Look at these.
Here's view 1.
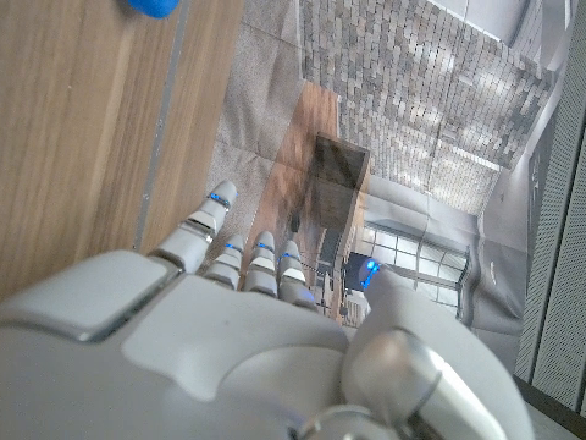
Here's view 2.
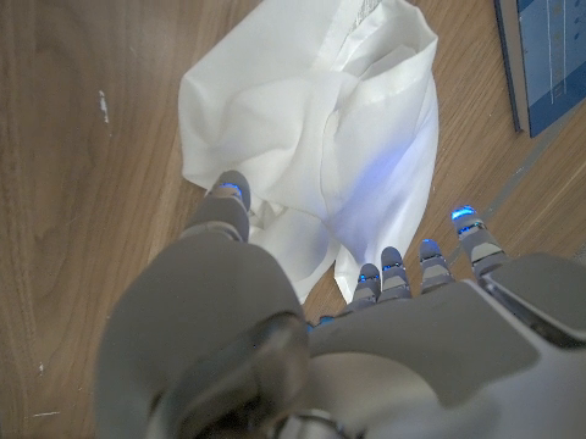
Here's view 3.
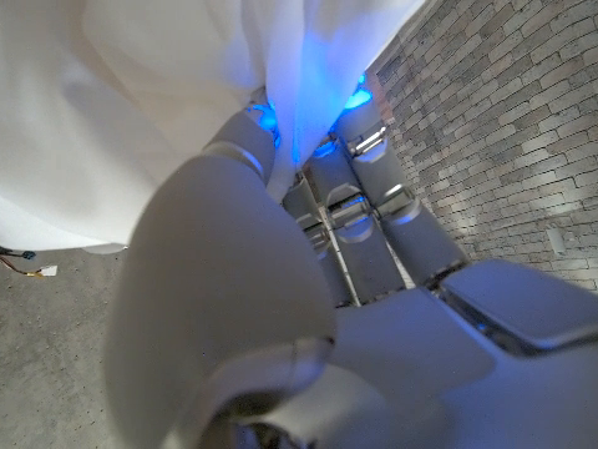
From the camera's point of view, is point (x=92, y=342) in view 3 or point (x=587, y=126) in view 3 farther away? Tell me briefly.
Point (x=92, y=342) in view 3 is more distant.

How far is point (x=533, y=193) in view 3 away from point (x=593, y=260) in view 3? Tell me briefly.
Estimated: 12.9 cm.

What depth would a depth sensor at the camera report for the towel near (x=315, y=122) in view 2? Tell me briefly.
The camera is 16.9 cm from the towel near (x=315, y=122) in view 2.

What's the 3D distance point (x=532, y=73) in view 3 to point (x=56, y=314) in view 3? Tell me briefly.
approx 110.4 cm

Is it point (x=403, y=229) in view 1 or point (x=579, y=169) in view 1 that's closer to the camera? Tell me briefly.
It's point (x=403, y=229) in view 1.

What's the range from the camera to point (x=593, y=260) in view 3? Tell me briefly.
Close to 50.3 cm.

